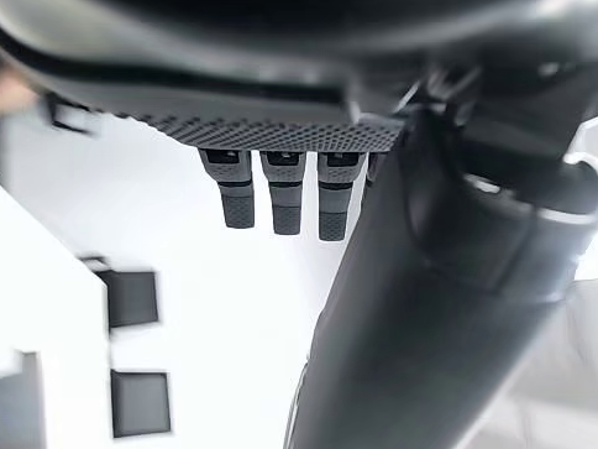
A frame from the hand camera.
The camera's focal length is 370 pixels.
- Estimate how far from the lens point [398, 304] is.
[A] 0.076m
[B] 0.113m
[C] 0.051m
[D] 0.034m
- C
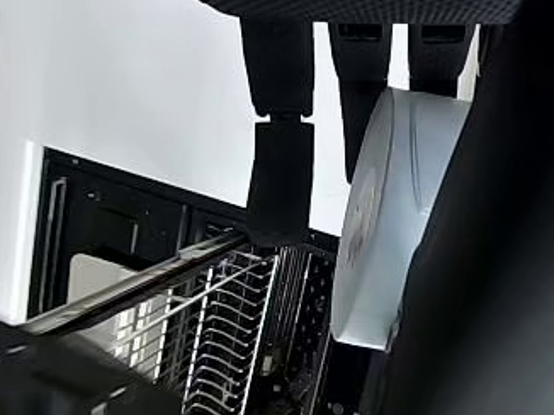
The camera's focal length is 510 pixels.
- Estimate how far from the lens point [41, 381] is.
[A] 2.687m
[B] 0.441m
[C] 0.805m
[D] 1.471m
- B
